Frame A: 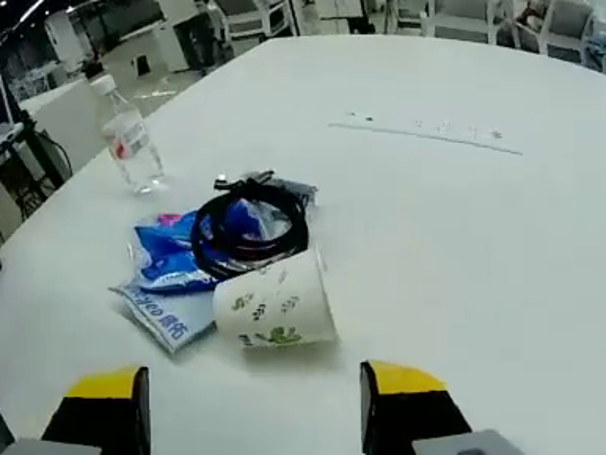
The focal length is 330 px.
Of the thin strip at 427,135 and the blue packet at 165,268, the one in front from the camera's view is the blue packet.
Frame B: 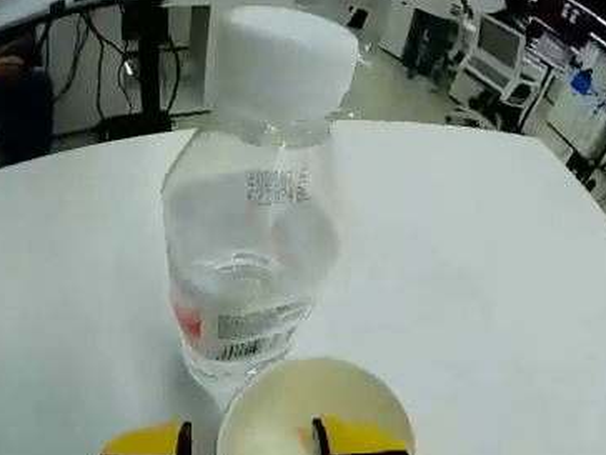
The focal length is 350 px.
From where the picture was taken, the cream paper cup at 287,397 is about 112 mm away.
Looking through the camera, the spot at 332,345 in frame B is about 214 mm away.
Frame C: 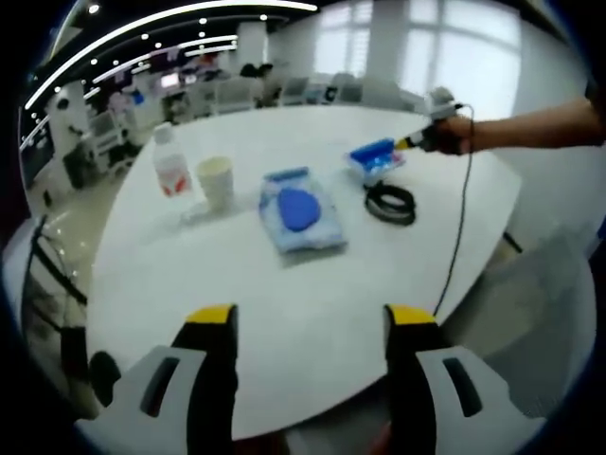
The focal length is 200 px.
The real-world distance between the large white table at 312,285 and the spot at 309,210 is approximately 140 mm.
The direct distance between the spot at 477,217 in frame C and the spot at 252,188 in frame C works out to 574 mm.
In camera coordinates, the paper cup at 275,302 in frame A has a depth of 211 mm.
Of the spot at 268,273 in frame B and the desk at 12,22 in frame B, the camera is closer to the spot at 268,273 in frame B.
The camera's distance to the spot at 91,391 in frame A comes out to 73 mm.
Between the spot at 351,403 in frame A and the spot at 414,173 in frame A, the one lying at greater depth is the spot at 414,173 in frame A.
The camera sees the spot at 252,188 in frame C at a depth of 402 mm.
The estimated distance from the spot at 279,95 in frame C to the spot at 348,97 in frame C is 871 mm.
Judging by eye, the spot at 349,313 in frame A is 259 mm from the camera.
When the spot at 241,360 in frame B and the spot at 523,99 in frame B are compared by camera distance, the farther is the spot at 523,99 in frame B.
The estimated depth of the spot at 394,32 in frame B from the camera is 3363 mm.
